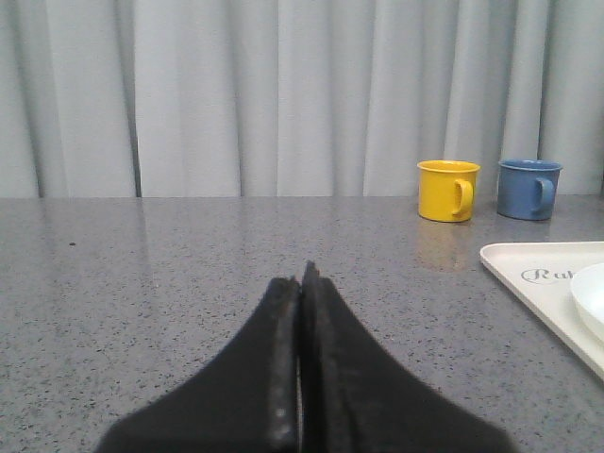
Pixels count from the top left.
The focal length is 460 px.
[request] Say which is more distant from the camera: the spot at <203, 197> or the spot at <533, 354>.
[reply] The spot at <203, 197>
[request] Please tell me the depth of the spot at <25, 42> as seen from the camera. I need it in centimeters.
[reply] 67.0 centimetres
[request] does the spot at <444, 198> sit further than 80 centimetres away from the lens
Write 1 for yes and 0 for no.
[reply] 0
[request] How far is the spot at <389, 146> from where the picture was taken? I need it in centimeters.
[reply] 70.2 centimetres
